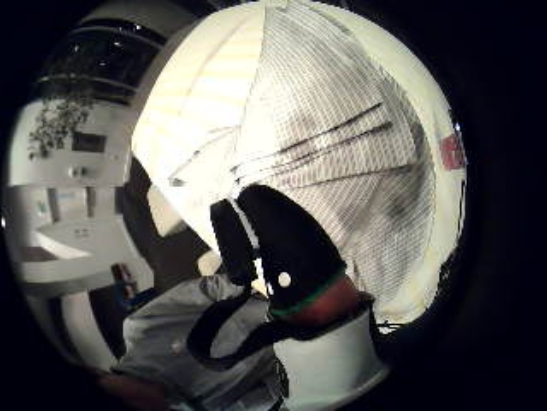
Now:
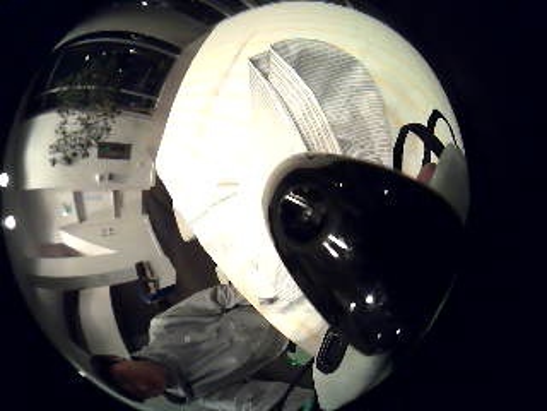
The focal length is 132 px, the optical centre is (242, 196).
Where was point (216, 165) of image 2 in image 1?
[208, 116]
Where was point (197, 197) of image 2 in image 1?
[181, 159]
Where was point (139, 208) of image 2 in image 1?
[112, 206]
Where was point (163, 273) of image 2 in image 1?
[140, 275]
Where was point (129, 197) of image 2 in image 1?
[101, 195]
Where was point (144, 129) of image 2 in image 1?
[121, 119]
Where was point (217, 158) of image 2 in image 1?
[211, 109]
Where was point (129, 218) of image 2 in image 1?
[102, 218]
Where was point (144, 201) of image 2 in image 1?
[117, 199]
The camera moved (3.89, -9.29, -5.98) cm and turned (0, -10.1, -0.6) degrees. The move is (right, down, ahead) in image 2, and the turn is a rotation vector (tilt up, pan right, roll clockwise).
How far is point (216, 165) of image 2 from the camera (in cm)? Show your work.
In image 1: (208, 116)
Lens distortion: too large to triangulate
Depth by eye ~ 31.5 cm
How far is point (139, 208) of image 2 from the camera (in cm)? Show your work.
In image 1: (112, 206)
Lens distortion: too large to triangulate
Depth by eye ~ 273.1 cm
